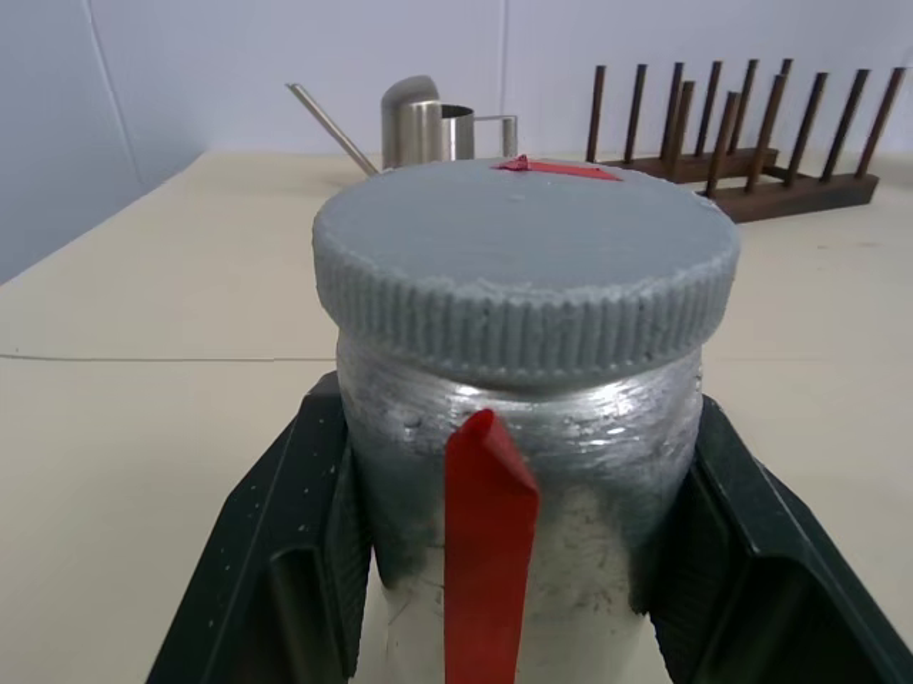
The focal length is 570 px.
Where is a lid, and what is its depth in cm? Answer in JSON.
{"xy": [482, 255], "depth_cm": 5.7}
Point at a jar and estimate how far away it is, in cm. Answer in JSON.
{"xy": [425, 257], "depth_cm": 5.7}
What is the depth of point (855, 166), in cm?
45.9
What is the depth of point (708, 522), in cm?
6.4
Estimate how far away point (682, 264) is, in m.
0.06
